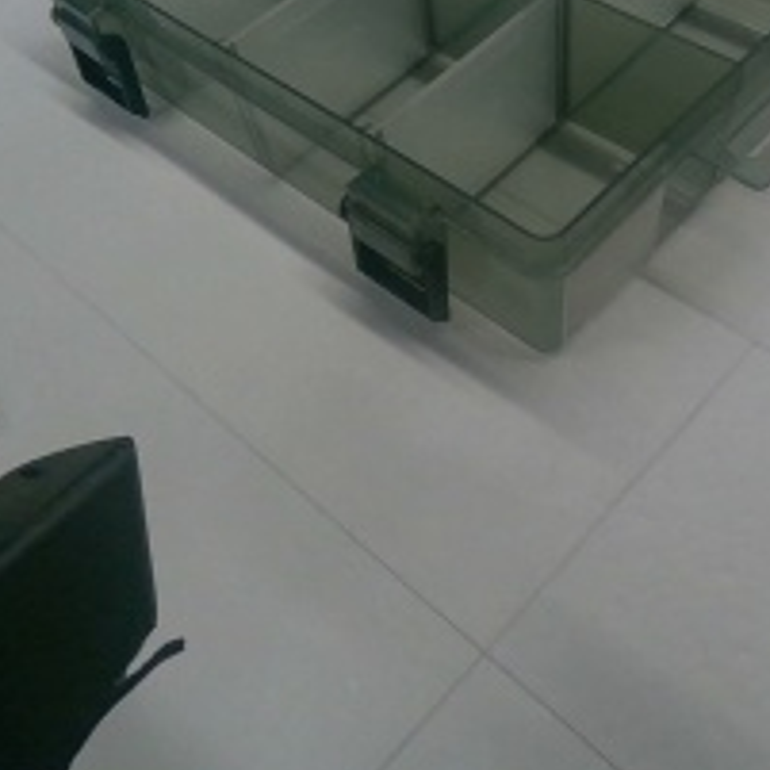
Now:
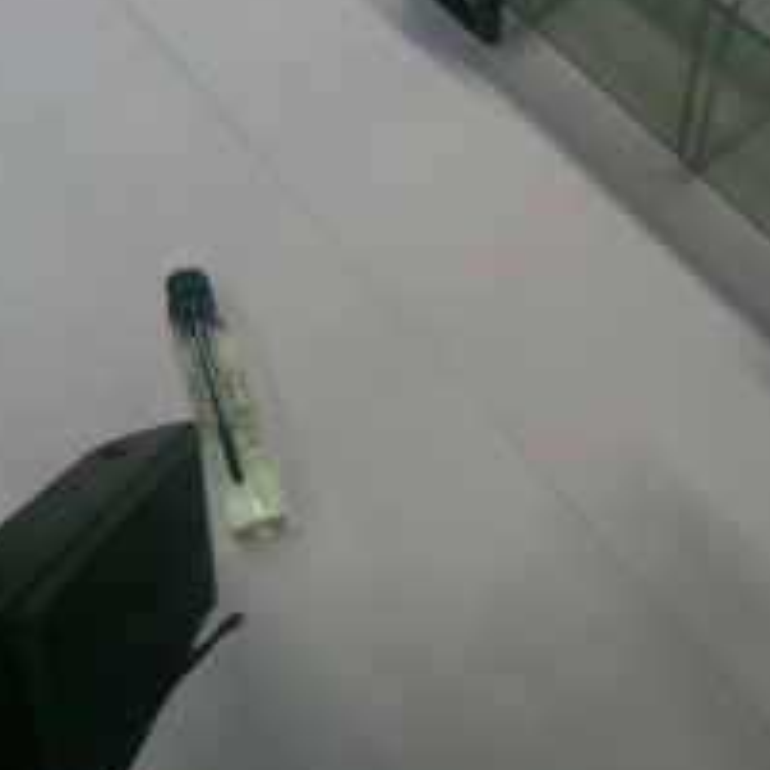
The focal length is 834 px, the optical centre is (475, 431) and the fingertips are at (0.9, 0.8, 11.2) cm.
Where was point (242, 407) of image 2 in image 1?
out of view
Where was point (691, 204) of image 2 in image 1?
[277, 196]
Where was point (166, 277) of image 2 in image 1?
out of view
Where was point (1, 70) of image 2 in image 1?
out of view
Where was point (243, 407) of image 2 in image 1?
out of view
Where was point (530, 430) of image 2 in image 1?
[160, 347]
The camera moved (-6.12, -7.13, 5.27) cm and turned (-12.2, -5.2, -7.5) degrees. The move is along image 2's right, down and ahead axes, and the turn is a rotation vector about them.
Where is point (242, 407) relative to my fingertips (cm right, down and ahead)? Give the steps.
In image 1: out of view, so can't triangulate
Depth: about 14.7 cm
Right of the camera = (x - centre x) * depth / focal length = (242 - 475) * 14.7 / 834 = -4.1 cm
Down from the camera = (y - centre y) * depth / focal length = (407 - 431) * 14.7 / 834 = -0.4 cm
From the fingertips = (right, down, depth) - fingertips = (-4.1, -0.4, 14.7) - (0.9, 0.8, 11.2) = (-5.0, -1.2, 3.5) cm
Would closing now pinch that exact spot? no
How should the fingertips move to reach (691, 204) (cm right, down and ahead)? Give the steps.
In image 1: (277, 196)
Lens distortion: small
Corrected for the turn = (277, 196) rotated by (12.2, 5.2, 7.5) degrees = (388, -27)
Shift in x = 388 - 691 = -303 px
Pixels from centre = 388 - 475 = -87 px
Depth = (focal length * move right - pixels from centre * move ahead) / shift = (834 * (-6.12) - (-87) * 5.27) / (-303) = (-5104.08 - (-458.49)) / (-303) = -4645.59 / (-303) = 15.3 cm
Right of the camera = (x - centre x) * depth / focal length = (691 - 475) * 15.3 / 834 = 4.0 cm
Down from the camera = (y - centre y) * depth / focal length = (204 - 431) * 15.3 / 834 = -4.2 cm
From the fingertips = (right, down, depth) - fingertips = (4.0, -4.2, 15.3) - (0.9, 0.8, 11.2) = (3.1, -5.0, 4.1) cm
Would closing now pinch that exact spot? no
